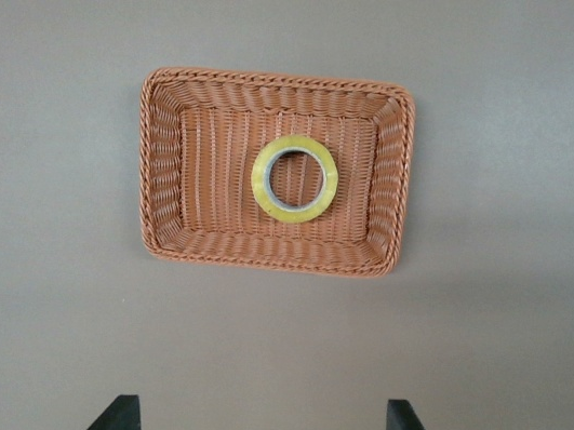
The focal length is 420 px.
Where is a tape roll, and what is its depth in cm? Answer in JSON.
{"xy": [285, 213], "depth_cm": 55.7}
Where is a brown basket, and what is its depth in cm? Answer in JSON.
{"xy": [209, 121], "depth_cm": 58.3}
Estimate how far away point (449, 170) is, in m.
0.585
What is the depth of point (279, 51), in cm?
56.3
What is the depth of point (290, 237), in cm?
61.1
